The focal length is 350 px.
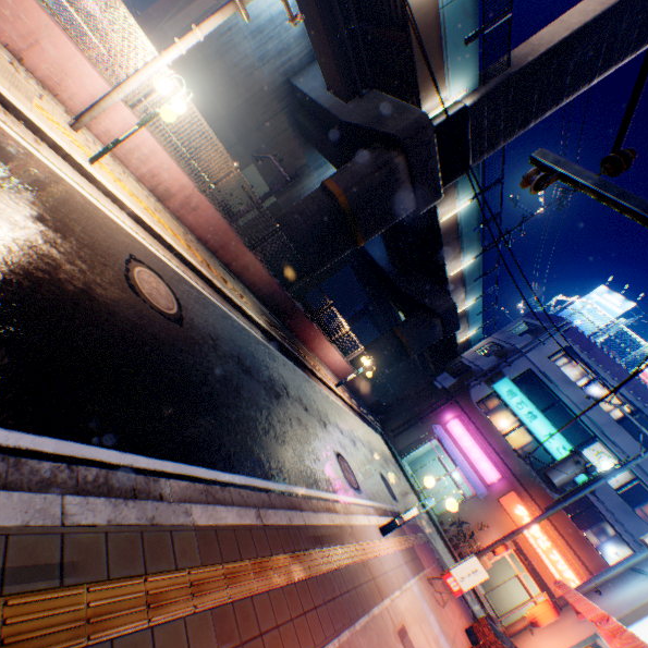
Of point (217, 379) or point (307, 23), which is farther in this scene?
point (307, 23)

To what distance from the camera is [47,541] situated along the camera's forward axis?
7.52 feet

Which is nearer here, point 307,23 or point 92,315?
point 92,315

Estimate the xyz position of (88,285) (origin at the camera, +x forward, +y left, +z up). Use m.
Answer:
(4.72, 3.21, 0.52)

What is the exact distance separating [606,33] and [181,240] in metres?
18.1

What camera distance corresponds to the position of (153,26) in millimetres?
20485

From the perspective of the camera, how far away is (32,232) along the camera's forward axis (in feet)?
14.2

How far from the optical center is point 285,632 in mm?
3819

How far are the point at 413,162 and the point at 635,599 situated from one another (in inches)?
605

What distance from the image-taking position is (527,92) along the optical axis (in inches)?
555

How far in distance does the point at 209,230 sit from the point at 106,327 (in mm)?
6724

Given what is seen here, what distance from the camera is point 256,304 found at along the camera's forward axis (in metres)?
12.8

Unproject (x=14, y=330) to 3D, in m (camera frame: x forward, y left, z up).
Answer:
(3.27, 2.92, -0.06)

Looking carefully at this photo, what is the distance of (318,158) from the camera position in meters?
22.6

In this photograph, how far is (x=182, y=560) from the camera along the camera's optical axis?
3163 mm

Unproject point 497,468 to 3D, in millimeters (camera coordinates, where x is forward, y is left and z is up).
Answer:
(23570, -11616, -9700)

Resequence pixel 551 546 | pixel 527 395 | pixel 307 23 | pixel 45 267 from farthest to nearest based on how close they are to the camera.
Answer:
pixel 527 395 → pixel 551 546 → pixel 307 23 → pixel 45 267

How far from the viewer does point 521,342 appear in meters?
26.2

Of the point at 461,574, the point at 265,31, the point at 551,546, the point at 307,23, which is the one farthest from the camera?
the point at 551,546

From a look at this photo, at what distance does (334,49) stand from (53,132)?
470 inches

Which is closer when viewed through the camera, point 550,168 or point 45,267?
point 550,168

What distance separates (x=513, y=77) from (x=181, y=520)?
17494mm

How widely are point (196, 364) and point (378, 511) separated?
8548mm
